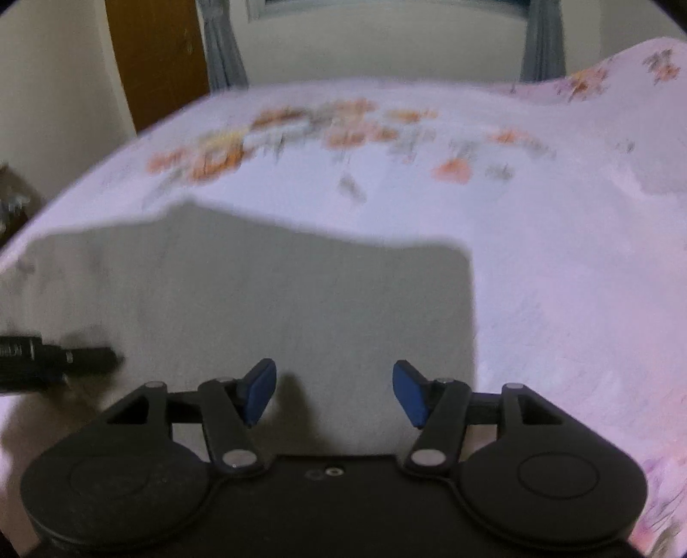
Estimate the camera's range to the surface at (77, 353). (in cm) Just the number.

15.1

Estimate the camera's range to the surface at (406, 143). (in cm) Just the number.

43.4

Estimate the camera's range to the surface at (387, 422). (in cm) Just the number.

16.4

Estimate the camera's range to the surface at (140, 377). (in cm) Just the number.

19.0

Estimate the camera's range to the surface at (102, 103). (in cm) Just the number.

167.9

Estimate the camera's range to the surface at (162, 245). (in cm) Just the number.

28.8

